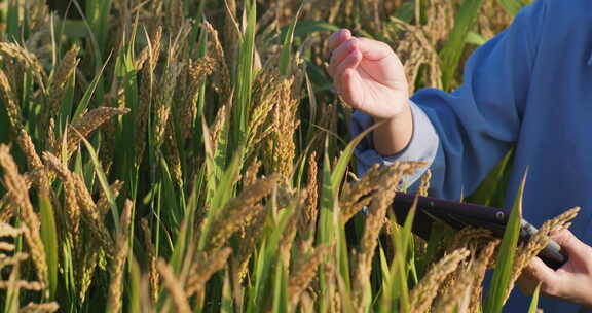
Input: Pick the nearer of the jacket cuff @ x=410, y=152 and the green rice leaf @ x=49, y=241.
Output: The green rice leaf.
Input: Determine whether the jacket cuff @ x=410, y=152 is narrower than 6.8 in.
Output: Yes.
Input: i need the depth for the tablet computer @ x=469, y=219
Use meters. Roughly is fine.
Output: Roughly 1.52 m.
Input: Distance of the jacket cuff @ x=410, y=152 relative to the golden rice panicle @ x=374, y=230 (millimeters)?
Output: Roughly 602 mm.
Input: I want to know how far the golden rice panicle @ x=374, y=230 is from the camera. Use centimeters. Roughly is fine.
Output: Roughly 126 cm.
